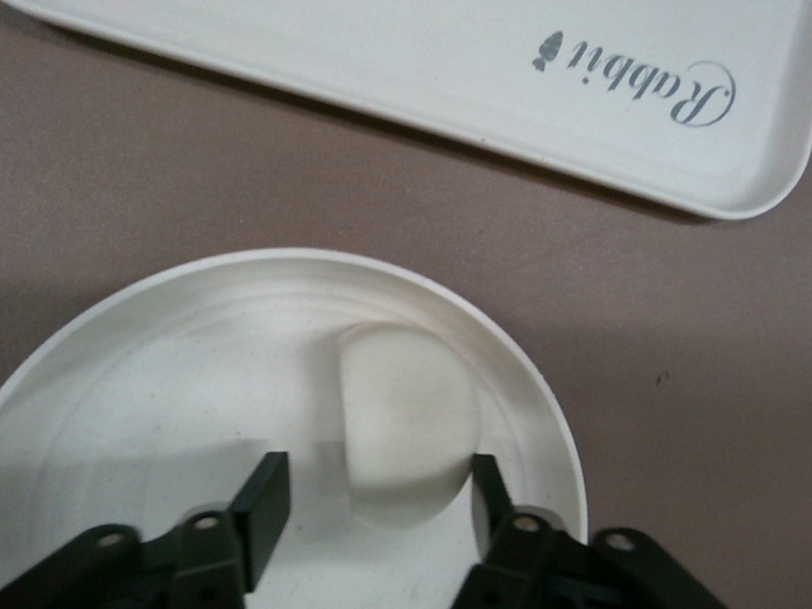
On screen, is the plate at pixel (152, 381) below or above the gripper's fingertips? above
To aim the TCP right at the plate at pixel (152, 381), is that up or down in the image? up
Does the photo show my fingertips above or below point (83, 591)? above
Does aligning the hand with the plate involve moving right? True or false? false
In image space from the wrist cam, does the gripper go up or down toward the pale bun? up
